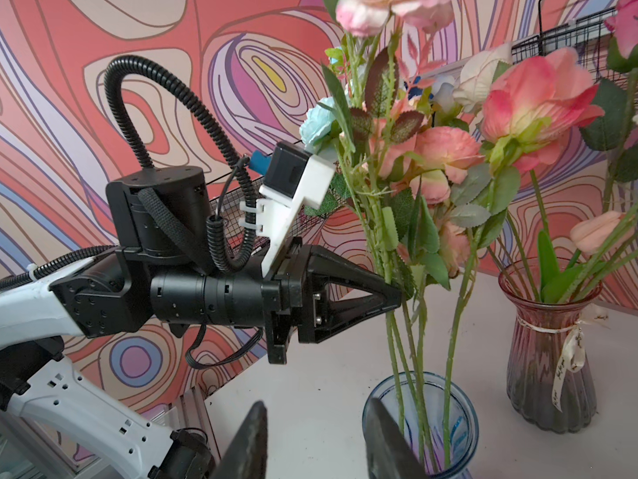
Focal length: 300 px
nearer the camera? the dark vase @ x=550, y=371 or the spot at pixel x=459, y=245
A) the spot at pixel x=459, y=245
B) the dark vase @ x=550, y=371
A) the spot at pixel x=459, y=245

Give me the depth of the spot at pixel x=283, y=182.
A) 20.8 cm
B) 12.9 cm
A) 20.8 cm

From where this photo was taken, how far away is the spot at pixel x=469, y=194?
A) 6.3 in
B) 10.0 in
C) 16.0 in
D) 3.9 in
B) 10.0 in

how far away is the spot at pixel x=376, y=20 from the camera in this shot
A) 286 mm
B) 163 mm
B) 163 mm

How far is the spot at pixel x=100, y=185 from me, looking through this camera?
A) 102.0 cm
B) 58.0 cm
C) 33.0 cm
B) 58.0 cm

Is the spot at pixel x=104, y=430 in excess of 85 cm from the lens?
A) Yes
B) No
B) No

